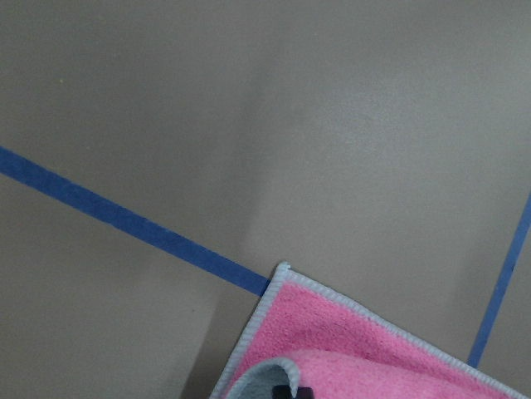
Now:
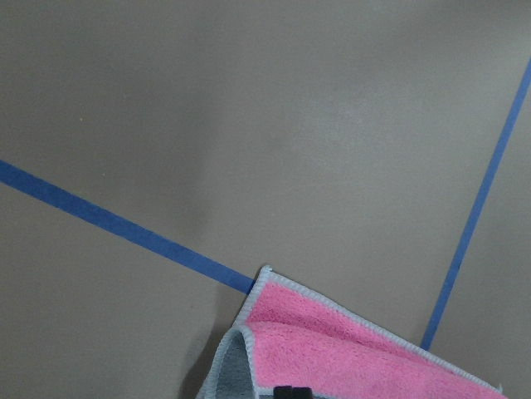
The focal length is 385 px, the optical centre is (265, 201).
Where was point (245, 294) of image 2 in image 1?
[257, 296]
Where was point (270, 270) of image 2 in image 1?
[289, 268]
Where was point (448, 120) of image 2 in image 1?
[499, 93]
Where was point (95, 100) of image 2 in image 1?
[78, 59]
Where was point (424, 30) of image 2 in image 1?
out of view
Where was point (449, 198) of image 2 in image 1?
[501, 186]
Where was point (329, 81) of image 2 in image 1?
[360, 44]
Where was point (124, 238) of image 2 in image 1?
[112, 226]
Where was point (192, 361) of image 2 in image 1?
[192, 376]
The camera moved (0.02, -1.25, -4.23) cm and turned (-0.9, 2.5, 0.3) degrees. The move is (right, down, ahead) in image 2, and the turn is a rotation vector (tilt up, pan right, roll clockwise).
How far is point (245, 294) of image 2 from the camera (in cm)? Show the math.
Match in image 1: (257, 296)
Lens distortion: small
With the camera's turn undone = (257, 296) rotated by (0.9, -2.5, -0.3) degrees = (241, 290)
Parallax in x = 241 − 245 = -4 px, too small to triangulate
Depth ≈ 25.1 cm
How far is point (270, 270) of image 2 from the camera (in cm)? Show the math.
Match in image 1: (289, 268)
Lens distortion: small
With the camera's turn undone = (289, 268) rotated by (0.9, -2.5, -0.3) degrees = (272, 262)
Parallax in y = 262 − 270 = -8 px, too small to triangulate
Depth ≈ 25.5 cm
